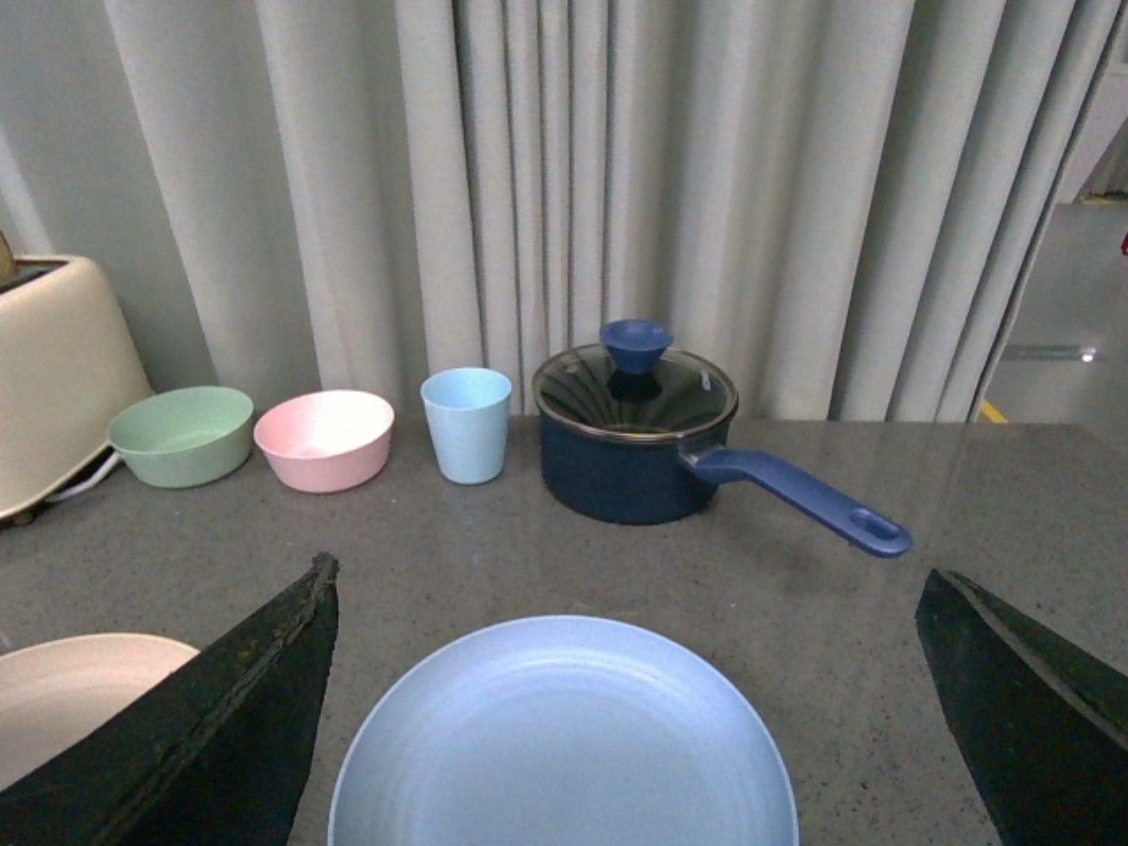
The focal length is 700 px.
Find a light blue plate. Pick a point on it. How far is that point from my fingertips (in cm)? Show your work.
Where the fingertips would meet: at (620, 589), depth ≈ 10.0 cm
Light blue plate: at (564, 741), depth ≈ 38.5 cm
Forward = object depth − fingertip depth = 38.5 − 10.0 = 28.5 cm
Right of the fingertips ≈ -0.8 cm
Down from the fingertips ≈ 14.8 cm
Straight-line distance = √(forward² + right² + down²) = √(28.5² + (-0.8)² + 14.8²) = 32.1 cm
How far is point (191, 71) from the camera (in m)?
0.560
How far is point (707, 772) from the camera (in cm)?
36.6
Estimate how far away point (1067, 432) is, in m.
0.699
